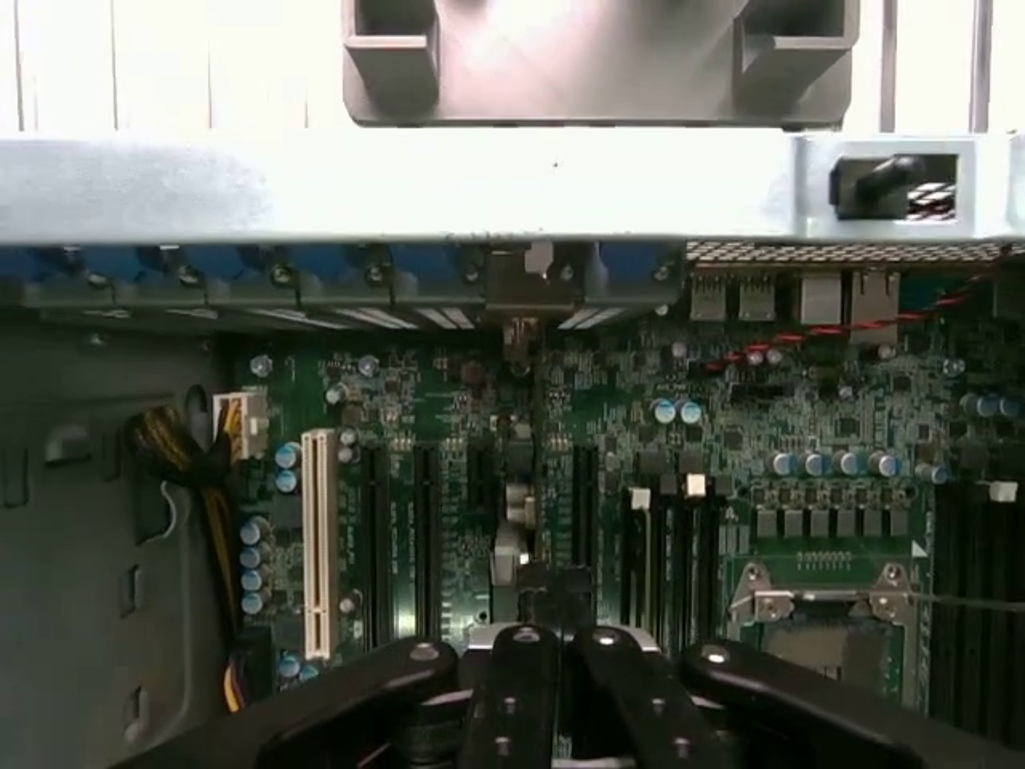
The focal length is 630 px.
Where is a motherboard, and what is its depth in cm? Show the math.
Location: (739, 471)
Edges: (242, 477), (934, 501)
Size in the image = sqrt((934 - 242)^2 + (501 - 477)^2) = 692 px
Physical size ≈ 27.3 cm
Depth = focal length * physical size / size in the image = 630 * 27.3 / 692 = 24.9 cm
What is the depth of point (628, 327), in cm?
24.5
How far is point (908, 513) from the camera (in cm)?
24.7
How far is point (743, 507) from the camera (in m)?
0.25
